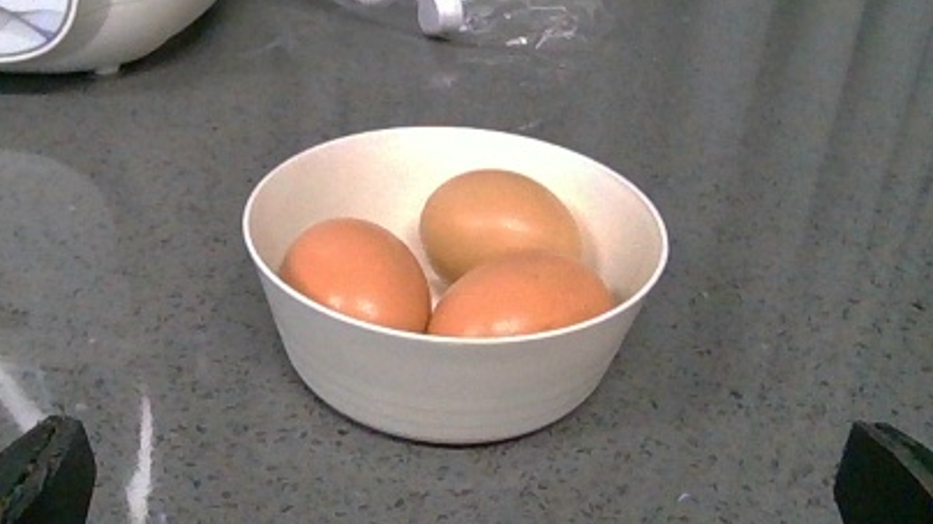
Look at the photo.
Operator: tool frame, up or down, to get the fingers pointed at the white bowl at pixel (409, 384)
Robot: down
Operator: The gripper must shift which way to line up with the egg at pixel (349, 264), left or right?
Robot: left
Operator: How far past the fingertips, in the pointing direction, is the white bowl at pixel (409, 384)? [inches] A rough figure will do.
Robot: 4 in
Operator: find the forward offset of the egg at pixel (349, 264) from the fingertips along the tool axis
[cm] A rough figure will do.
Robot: 14 cm
